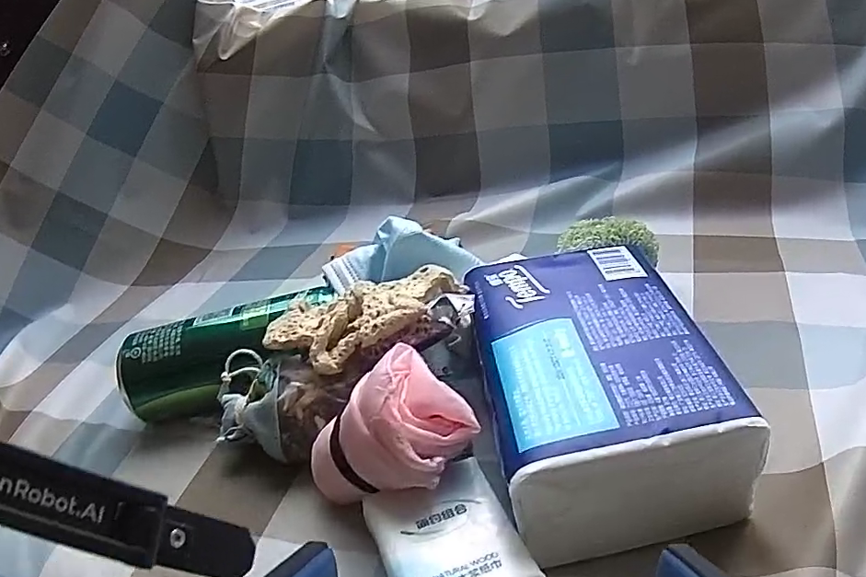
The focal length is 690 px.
Suppose a detector swapped the horizontal pixel positions of the blue tissue pack at (629,439) and the green can at (169,368), with x growing rightward. Would the x-value it gives the green can at (169,368) be too small or too large?
Answer: too large
Imagine walking toward the camera from a point far beyond both objects along its line of sight. Which would you reach first, the green can at (169,368) or the blue tissue pack at (629,439)?
Answer: the green can
Which direction, left or right, should a viewer glance to move from the green can at (169,368) over to the blue tissue pack at (629,439) in this picture?
Answer: right
If the green can at (169,368) and the blue tissue pack at (629,439) swapped places, would the green can at (169,368) look bigger to the camera afterward?
Answer: yes
